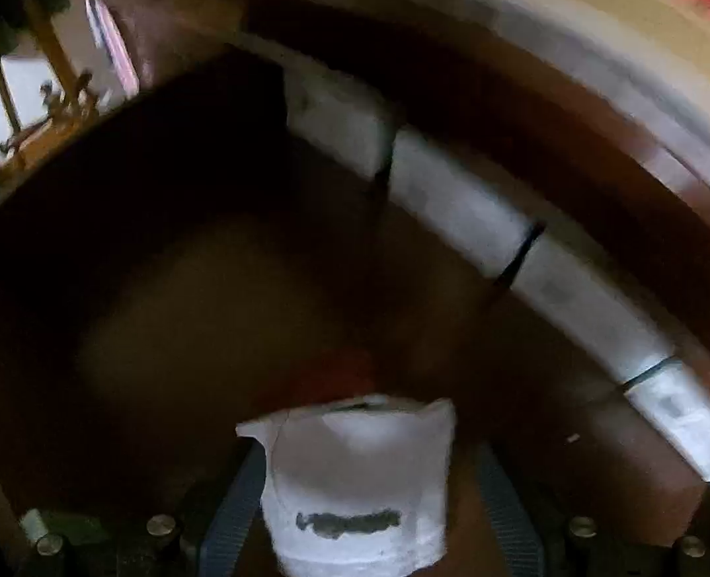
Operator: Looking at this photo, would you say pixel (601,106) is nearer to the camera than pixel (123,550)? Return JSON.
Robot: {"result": false}
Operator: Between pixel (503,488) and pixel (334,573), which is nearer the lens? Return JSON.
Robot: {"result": "pixel (503,488)"}
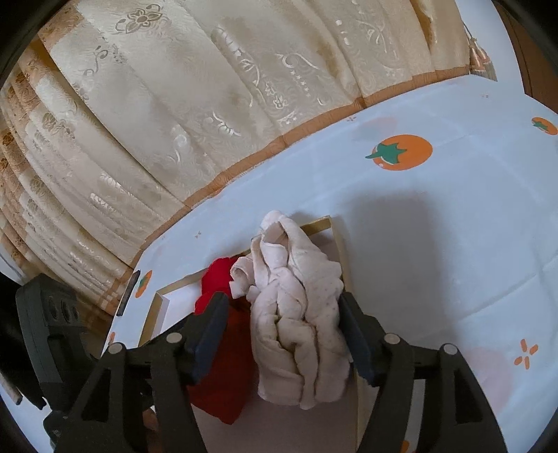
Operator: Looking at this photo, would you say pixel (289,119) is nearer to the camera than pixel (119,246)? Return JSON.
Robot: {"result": true}
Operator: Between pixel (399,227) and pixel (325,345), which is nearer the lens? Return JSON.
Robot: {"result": "pixel (325,345)"}
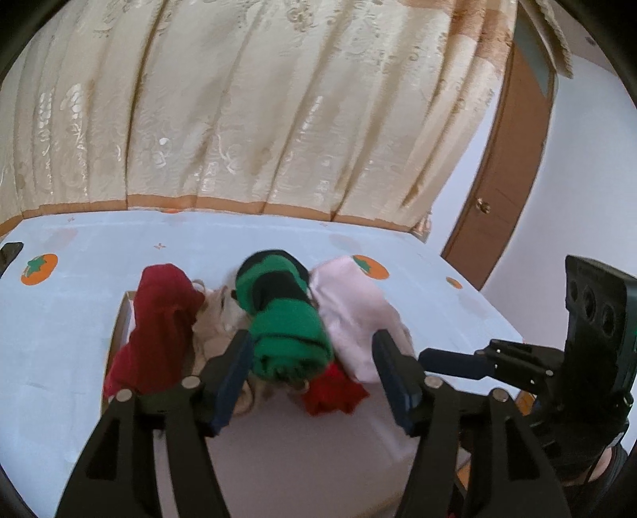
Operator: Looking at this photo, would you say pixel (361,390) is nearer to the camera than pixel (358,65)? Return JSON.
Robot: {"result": true}
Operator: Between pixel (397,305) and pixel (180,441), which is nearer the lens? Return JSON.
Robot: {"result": "pixel (180,441)"}
